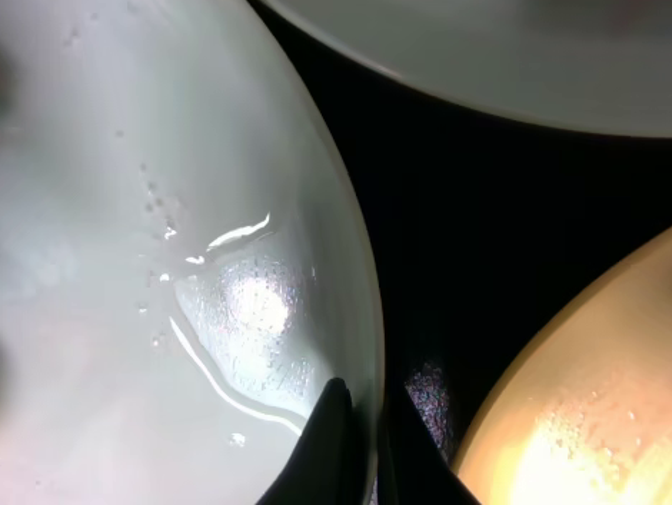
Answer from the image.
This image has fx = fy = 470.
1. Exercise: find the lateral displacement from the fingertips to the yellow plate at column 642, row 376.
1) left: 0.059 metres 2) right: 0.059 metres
2)
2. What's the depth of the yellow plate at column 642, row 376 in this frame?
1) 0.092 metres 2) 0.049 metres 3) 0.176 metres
1)
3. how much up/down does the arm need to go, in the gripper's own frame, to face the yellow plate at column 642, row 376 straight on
Up: 0.009 metres.
